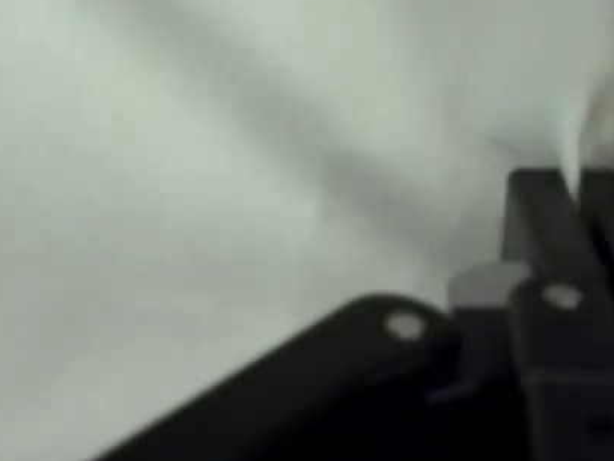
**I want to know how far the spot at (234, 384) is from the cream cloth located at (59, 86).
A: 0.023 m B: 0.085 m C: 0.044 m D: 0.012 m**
B

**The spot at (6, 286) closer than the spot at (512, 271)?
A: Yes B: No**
B

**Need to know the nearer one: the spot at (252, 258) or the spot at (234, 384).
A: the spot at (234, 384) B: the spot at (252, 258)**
A

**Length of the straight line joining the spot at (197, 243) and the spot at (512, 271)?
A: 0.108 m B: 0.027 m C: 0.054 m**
C

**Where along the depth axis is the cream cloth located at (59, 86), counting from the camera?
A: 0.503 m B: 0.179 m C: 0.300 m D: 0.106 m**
B

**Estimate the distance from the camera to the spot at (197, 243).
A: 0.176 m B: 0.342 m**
A

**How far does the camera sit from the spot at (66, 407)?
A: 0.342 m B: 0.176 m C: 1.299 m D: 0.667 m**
B

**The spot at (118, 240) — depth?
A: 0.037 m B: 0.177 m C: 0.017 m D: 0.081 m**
B

